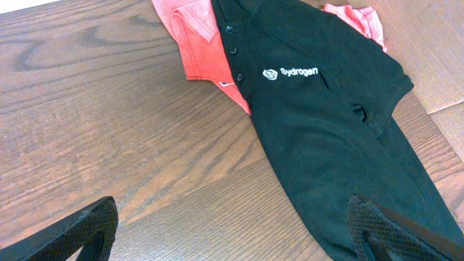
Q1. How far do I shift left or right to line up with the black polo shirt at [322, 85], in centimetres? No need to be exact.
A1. Right by 14 centimetres

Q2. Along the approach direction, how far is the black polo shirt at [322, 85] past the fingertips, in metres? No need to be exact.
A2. 0.28 metres

